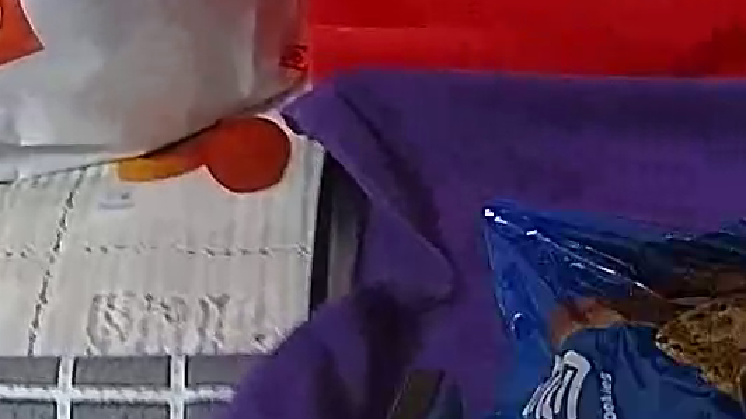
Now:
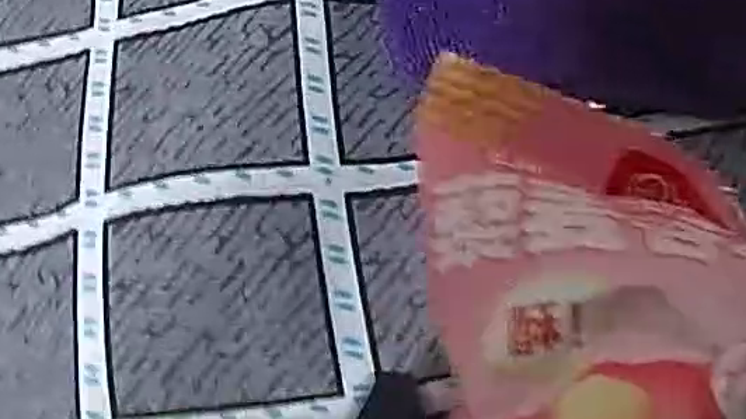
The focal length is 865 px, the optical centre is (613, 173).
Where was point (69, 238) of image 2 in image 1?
out of view
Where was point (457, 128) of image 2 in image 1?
out of view
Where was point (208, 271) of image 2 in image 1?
out of view
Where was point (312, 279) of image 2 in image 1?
out of view
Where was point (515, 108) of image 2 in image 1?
out of view
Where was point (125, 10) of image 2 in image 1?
out of view
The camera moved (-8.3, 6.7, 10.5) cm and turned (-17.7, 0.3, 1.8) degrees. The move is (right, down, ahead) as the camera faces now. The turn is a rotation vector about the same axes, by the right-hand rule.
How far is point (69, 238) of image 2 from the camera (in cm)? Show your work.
In image 1: out of view, so can't triangulate
Depth ≈ 12.5 cm
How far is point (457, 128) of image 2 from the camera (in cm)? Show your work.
In image 1: out of view, so can't triangulate
Depth ≈ 11.0 cm
